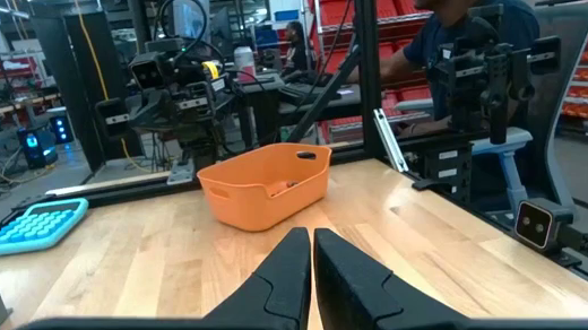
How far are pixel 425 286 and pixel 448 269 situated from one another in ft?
0.136

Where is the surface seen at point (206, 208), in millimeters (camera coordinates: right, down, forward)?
(-153, 76, 633)

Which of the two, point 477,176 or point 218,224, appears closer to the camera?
point 218,224

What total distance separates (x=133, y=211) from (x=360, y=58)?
1.718ft

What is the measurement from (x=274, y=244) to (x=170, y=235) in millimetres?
174

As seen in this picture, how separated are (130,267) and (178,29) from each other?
1.493ft

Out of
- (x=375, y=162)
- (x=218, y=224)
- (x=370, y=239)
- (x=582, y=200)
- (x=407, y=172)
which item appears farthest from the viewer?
(x=582, y=200)

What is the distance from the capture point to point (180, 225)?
22.73 inches

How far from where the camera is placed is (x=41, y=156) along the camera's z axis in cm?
461.2

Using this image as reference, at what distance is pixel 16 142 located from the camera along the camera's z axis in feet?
14.750

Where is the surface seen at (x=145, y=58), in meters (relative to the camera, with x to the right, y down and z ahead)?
(-0.227, -0.162, 0.557)

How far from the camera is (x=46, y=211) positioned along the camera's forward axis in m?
0.637

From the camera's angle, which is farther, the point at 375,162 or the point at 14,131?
the point at 14,131

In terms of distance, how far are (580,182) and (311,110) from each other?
97.23 inches

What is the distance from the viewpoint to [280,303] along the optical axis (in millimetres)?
60

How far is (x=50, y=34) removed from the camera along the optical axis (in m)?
3.433

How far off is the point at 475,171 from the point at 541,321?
0.928m

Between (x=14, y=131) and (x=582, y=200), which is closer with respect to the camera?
(x=582, y=200)

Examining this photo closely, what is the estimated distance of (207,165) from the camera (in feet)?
2.423

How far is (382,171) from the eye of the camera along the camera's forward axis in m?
0.718

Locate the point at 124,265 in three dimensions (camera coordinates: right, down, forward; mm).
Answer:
(-226, 134, 477)

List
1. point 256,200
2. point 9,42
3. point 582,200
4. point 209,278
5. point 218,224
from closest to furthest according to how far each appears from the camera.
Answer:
point 209,278 < point 256,200 < point 218,224 < point 582,200 < point 9,42

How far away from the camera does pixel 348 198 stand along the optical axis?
608 millimetres
